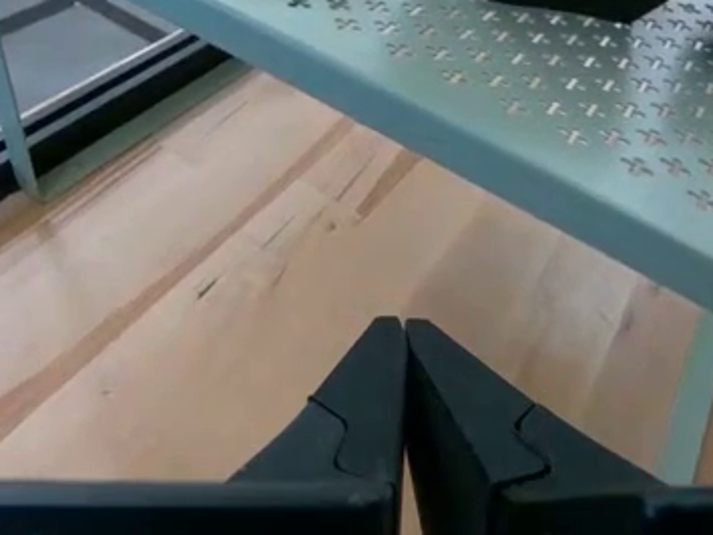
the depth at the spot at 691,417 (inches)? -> approximately 11.4 inches
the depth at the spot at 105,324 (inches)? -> approximately 10.8 inches
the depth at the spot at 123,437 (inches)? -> approximately 9.7 inches
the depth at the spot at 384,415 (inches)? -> approximately 2.8 inches
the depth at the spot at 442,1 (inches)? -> approximately 7.4 inches
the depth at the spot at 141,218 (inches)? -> approximately 12.5 inches
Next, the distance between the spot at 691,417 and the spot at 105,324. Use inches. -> approximately 10.2 inches
